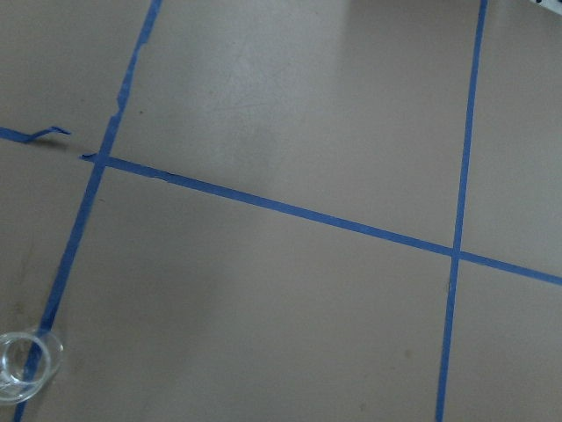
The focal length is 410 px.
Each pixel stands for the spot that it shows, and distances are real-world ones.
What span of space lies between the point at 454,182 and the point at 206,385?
362 millimetres

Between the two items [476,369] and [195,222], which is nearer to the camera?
[195,222]

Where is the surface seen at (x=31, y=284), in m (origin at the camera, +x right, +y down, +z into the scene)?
(-0.218, 0.065, 0.352)

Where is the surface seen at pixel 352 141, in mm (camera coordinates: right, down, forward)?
(81, -77, 466)

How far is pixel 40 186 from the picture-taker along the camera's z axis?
368 mm

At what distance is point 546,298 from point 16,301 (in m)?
0.579

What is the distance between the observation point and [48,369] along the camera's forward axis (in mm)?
345

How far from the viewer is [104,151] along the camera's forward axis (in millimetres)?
389

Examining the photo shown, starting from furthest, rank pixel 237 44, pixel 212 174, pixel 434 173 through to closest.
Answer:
pixel 434 173
pixel 237 44
pixel 212 174

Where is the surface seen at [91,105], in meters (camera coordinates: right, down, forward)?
(-0.184, -0.100, 0.393)

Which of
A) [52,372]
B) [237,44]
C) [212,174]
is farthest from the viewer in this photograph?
[237,44]

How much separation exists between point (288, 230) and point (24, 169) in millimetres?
254

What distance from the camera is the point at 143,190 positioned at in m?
0.393

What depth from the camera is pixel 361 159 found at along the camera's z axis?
465 millimetres

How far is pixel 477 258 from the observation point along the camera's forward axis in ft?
1.593

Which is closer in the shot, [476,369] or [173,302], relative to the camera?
[173,302]

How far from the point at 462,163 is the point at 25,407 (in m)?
0.518

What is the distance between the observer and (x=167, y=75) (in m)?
0.420

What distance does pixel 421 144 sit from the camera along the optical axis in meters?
0.491

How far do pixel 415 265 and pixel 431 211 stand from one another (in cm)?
6.9

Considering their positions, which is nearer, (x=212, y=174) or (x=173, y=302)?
(x=173, y=302)

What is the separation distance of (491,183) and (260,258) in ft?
1.025

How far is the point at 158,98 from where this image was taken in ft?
1.354
